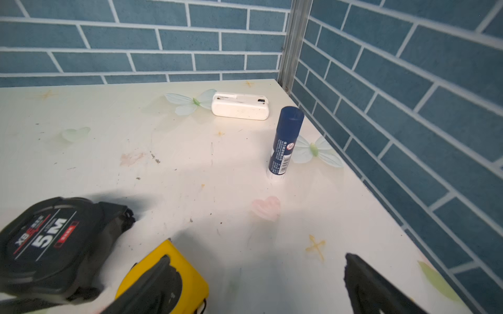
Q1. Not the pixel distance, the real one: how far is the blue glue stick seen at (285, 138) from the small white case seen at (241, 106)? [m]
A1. 0.15 m.

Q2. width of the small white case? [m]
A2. 0.04 m.

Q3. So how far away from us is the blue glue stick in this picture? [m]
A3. 0.20 m.

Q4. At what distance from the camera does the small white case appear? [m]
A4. 0.32 m.

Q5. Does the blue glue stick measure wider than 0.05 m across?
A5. No.

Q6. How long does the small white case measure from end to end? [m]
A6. 0.10 m.

